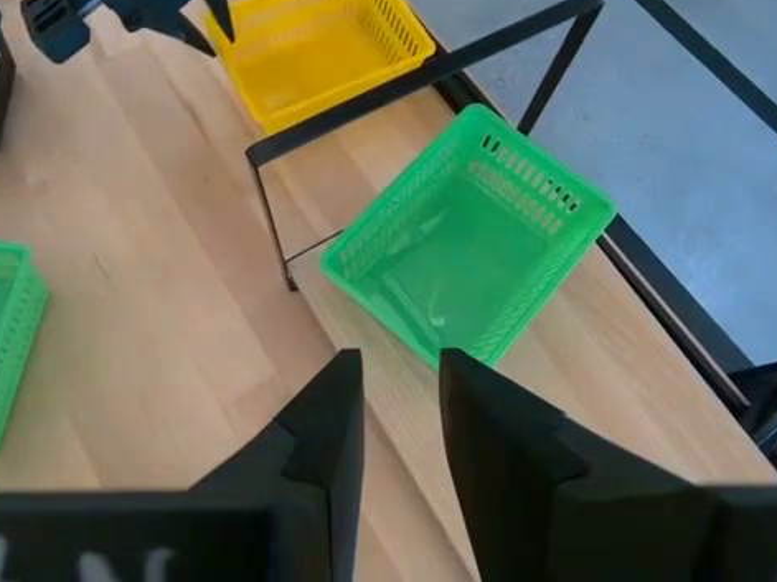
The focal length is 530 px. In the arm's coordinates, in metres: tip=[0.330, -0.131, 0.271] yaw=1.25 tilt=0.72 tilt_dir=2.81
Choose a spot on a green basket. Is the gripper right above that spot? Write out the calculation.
Green basket: pixel (454, 258)
Where the gripper would land: (353, 455)
Offset right in the image ~ 0.073 m
Offset up in the image ~ 0.134 m
Image right, in the arm's axes = (cos(yaw), sin(yaw)) = (cos(1.25), sin(1.25)) = (0.315, 0.949)
Image up, in the arm's axes = (-sin(yaw), cos(yaw)) = (-0.949, 0.315)
Move = offset right * image right + offset up * image up = 0.073 * (0.315, 0.949) + 0.134 * (-0.949, 0.315) = (-0.104, 0.111) m
Target = tip + move = (0.330, -0.131) + (-0.104, 0.111) = (0.226, -0.020) m
Length of the move = sqrt((-0.104)**2 + 0.111**2) = 0.152 m
Lined up (within 0.02 m)? 0.152 >= 0.02, so no
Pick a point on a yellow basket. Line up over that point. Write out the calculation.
Yellow basket: pixel (330, 40)
Where the gripper would land: (353, 455)
Offset right in the image ~ -0.018 m
Offset up in the image ~ 0.355 m
Image right, in the arm's axes = (cos(yaw), sin(yaw)) = (cos(1.25), sin(1.25)) = (0.315, 0.949)
Image up, in the arm's axes = (-sin(yaw), cos(yaw)) = (-0.949, 0.315)
Move = offset right * image right + offset up * image up = -0.018 * (0.315, 0.949) + 0.355 * (-0.949, 0.315) = (-0.343, 0.095) m
Target = tip + move = (0.330, -0.131) + (-0.343, 0.095) = (-0.013, -0.036) m
Length of the move = sqrt((-0.343)**2 + 0.095**2) = 0.356 m
Lined up before moving (within 0.02 m)? 0.356 >= 0.02, so no
